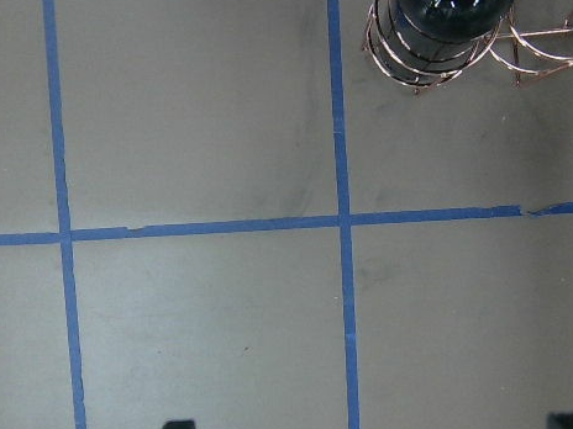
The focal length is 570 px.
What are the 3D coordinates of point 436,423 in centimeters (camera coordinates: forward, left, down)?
(50.0, -13.4, 18.7)

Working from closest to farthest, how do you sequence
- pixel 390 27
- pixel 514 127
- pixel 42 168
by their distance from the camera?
pixel 390 27 → pixel 514 127 → pixel 42 168

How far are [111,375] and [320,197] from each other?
0.243 metres

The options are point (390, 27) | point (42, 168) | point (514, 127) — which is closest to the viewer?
point (390, 27)

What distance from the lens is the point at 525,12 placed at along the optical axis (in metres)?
0.469

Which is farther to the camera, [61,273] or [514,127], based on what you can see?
[61,273]

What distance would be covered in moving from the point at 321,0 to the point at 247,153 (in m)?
0.144

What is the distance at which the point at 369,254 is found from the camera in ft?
1.622

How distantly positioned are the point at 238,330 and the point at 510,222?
0.256 meters

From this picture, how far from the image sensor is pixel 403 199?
0.489 m

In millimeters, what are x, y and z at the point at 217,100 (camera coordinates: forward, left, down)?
(495, 58, -98)

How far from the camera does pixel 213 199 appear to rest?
0.501 m

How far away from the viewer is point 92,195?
1.669ft

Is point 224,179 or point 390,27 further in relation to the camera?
point 224,179

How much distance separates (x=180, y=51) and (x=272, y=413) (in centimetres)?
32.7

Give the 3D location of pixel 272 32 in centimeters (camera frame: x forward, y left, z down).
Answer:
(48.7, 1.2, -15.5)

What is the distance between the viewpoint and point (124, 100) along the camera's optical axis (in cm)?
50.1

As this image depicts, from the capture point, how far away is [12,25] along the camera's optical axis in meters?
0.503

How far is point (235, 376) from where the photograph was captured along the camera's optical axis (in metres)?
0.511

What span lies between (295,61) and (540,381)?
354mm

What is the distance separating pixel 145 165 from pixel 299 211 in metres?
0.139

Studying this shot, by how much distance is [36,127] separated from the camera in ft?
1.666
